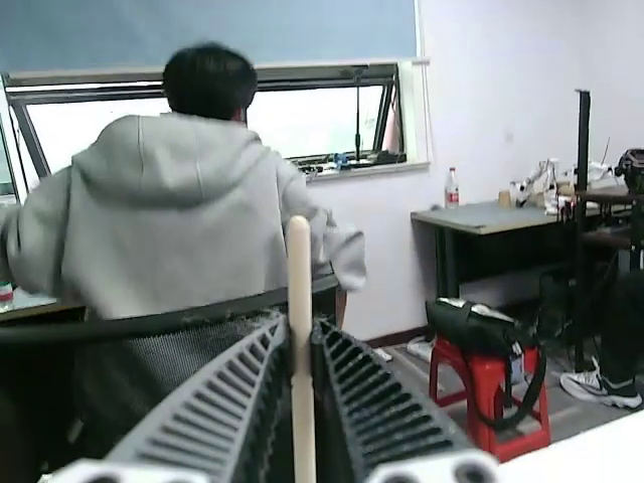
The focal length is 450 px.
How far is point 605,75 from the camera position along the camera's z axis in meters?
2.596

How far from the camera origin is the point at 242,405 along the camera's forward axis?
0.309 feet

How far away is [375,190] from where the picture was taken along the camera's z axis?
7.407 ft

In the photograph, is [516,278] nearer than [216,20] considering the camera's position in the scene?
No

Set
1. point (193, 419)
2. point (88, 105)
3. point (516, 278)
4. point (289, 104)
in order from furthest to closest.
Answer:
point (516, 278) > point (289, 104) > point (88, 105) > point (193, 419)

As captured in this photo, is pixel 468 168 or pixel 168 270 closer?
pixel 168 270

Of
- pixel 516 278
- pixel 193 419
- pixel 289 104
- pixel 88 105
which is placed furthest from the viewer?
pixel 516 278

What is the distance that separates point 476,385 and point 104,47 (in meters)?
1.838

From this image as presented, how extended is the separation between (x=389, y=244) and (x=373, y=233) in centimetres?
10.7

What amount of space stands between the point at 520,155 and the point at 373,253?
3.263 ft

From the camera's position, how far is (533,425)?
1.583 meters

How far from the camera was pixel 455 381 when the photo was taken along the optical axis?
1871 millimetres

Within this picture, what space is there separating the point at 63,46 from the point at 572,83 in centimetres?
250.8

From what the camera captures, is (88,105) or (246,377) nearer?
(246,377)

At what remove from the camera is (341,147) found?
2.296 m

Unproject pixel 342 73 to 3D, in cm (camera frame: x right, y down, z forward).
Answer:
(9.3, -81.7, 221.1)

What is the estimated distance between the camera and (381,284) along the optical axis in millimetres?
2353

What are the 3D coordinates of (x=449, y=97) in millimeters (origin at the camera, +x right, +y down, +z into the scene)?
(639, -737, 2314)

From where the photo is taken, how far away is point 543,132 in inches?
99.17

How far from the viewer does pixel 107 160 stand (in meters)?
0.722

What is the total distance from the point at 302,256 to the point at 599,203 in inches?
84.57

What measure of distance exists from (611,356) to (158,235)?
1813 millimetres

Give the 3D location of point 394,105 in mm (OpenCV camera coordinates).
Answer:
(370, -710, 2355)
